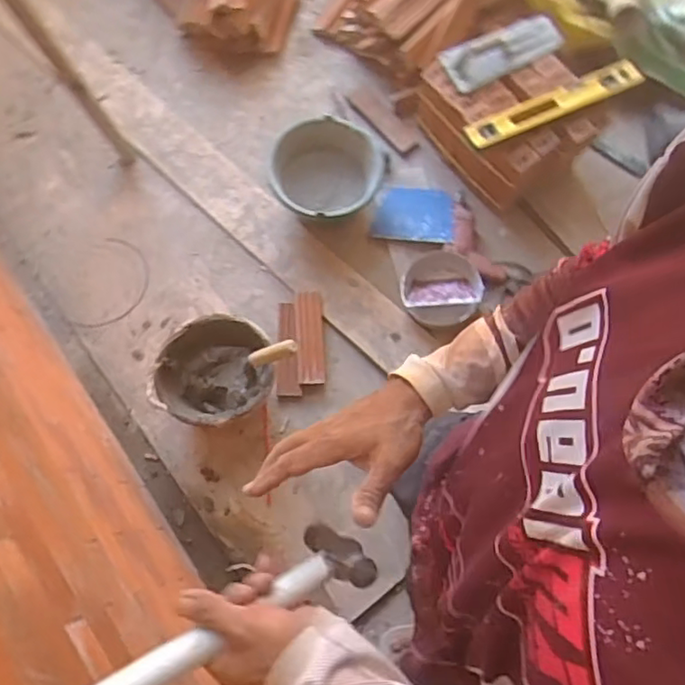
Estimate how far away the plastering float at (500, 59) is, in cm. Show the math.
Edges: (447, 76), (555, 25)
Actual size: about 27.8 cm
Size in the image = sqrt((555 - 447)^2 + (76 - 25)^2) = 119 px
Focal length: about 610 px
Depth = focal length * actual size / size in the image = 610 * 27.8 / 119 = 142.5 cm
